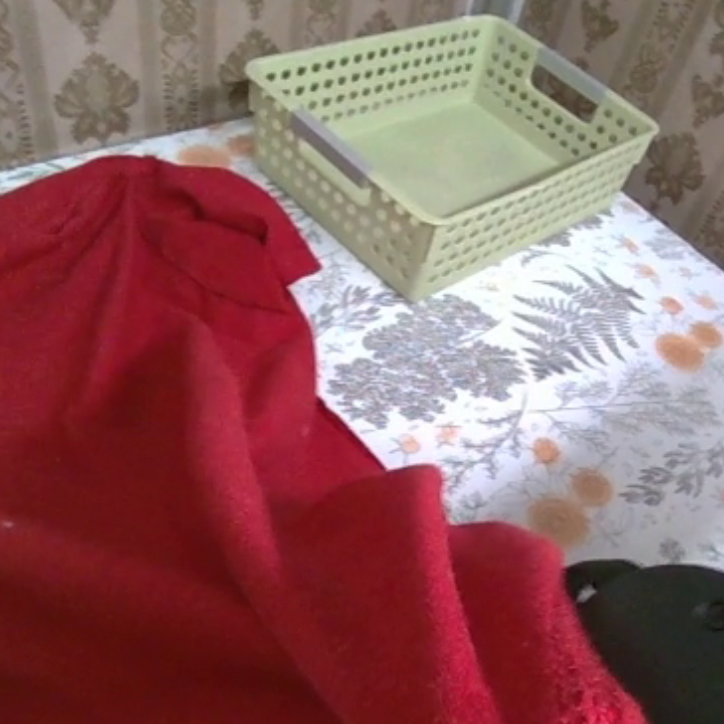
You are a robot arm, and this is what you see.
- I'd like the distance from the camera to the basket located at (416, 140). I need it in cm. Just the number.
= 70.0
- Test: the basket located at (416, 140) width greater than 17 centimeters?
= yes
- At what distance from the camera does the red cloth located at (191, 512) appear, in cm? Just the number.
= 30.5
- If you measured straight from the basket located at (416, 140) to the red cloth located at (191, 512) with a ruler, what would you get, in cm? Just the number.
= 50.5
